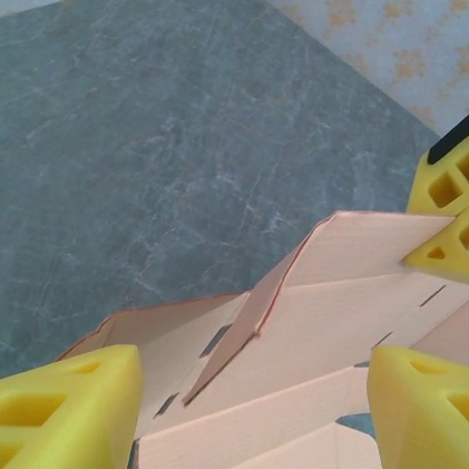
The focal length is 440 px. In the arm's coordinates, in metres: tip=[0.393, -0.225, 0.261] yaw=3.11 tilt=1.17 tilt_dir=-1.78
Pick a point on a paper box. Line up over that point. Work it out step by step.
Paper box: at (252, 374)
Spot straight below the gripper: (144, 456)
Error right in the image ≈ 0.036 m
Error up in the image ≈ 0.029 m
Image right, in the arm's axes = (cos(yaw), sin(yaw)) = (cos(3.11), sin(3.11)) = (-1.000, 0.032)
Image up, in the arm's axes = (-sin(yaw), cos(yaw)) = (-0.032, -1.000)
Move = error right × image right + error up × image up = 0.036 × (-1.000, 0.032) + 0.029 × (-0.032, -1.000) = (-0.037, -0.028) m
Goal = tip + move = (0.393, -0.225) + (-0.037, -0.028) = (0.356, -0.253) m
Length of the move = √((-0.037)² + (-0.028)²) = 0.046 m
Lined up to begin with (within 0.02 m)? 0.046 ≥ 0.02, so no
